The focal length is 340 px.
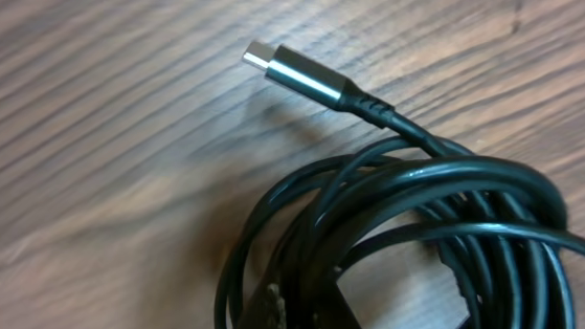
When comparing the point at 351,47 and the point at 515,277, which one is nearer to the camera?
the point at 515,277

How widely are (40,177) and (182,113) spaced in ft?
0.195

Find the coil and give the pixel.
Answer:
(429, 236)

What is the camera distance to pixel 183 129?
0.135 meters

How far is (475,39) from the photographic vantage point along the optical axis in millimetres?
140

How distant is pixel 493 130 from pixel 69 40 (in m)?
0.175

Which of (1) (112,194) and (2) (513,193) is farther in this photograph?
(1) (112,194)

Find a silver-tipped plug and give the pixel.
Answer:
(288, 71)

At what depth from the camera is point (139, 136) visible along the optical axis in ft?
0.442

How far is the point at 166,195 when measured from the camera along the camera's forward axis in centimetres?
13.5

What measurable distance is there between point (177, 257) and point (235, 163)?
0.043 metres

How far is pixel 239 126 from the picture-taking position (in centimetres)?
13.6

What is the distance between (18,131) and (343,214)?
0.128 m

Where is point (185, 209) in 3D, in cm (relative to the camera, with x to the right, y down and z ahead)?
(-4.2, 1.7, 13.5)

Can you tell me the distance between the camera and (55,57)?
0.439 ft

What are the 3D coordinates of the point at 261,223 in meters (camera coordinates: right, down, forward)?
(-0.012, 0.022, 0.127)

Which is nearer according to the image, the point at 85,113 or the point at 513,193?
the point at 513,193

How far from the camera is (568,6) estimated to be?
141 mm

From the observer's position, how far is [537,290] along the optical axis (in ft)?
0.321
